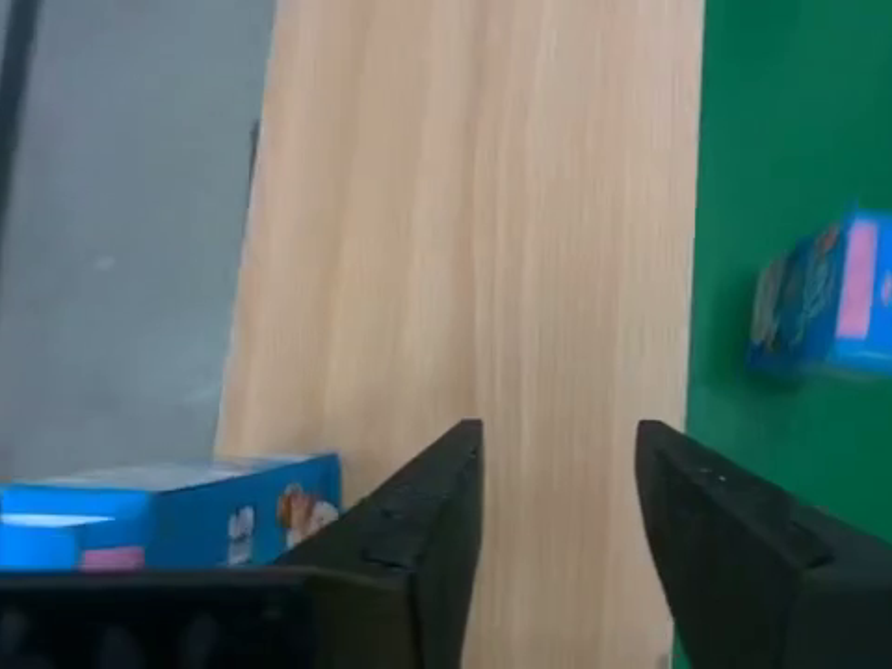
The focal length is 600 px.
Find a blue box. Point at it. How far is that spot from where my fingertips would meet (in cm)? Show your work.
Where the fingertips would meet: at (562, 445), depth ≈ 11.0 cm
Blue box: at (842, 288), depth ≈ 27.0 cm
Forward = object depth - fingertip depth = 27.0 - 11.0 = 16.0 cm
Right of the fingertips ≈ 14.1 cm
Down from the fingertips ≈ -4.2 cm
Distance = sqrt(forward^2 + right^2 + down^2) = sqrt(16.0^2 + 14.1^2 + (-4.2)^2) = 21.7 cm
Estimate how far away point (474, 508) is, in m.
0.092
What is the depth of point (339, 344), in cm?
25.8
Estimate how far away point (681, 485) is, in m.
0.084
